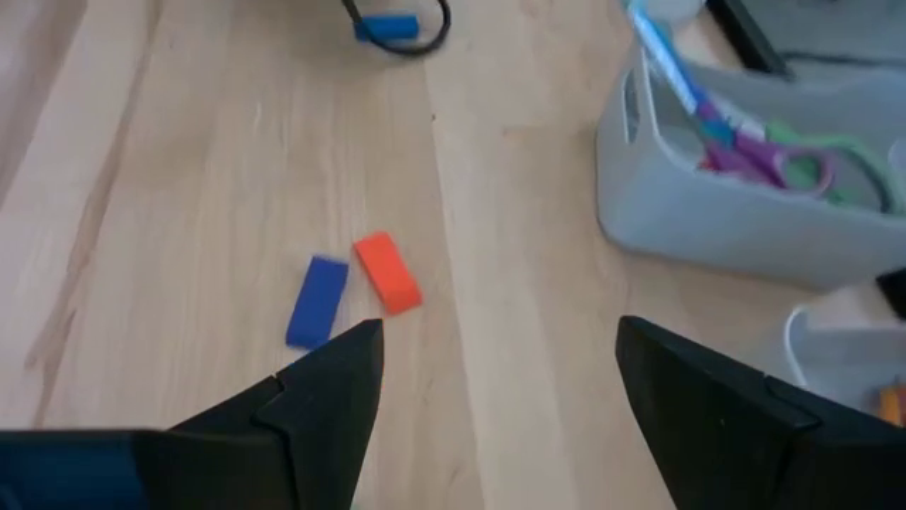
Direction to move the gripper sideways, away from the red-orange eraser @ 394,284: right.
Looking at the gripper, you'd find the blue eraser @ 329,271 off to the left in this shot.
